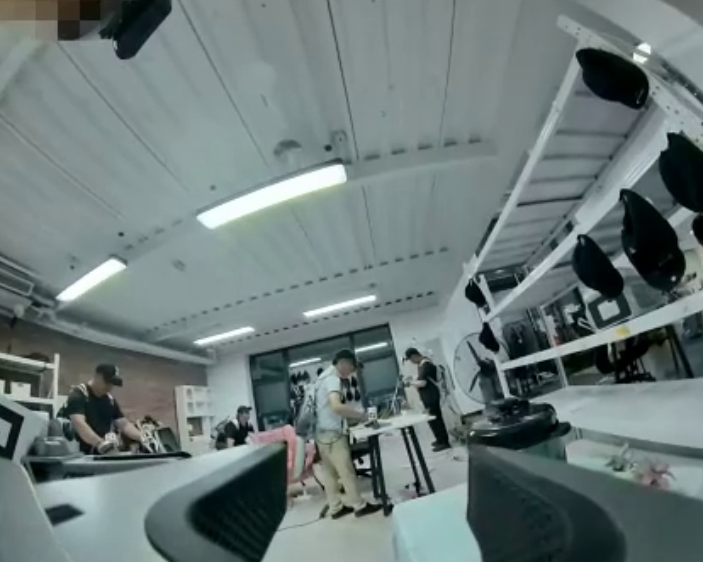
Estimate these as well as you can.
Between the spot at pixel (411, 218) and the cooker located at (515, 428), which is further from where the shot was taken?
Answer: spot at pixel (411, 218)
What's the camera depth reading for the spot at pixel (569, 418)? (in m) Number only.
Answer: 0.95
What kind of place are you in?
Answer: I'm in an indoor workshop-like room with work tables and shelving.
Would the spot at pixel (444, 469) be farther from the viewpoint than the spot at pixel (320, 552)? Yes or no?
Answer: Yes
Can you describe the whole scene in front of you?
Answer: Several people in dark caps are spread around a bright room, some of them working at tables. Long lights hang from a pale ceiling, and black caps hang from a white rack on the right. Two dark gripper fingers reach in from the bottom of the view, with a shiny black, lidded appliance just beyond the right one.
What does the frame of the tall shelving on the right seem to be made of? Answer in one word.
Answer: Metal
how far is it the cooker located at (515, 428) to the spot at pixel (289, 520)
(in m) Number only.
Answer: 2.59
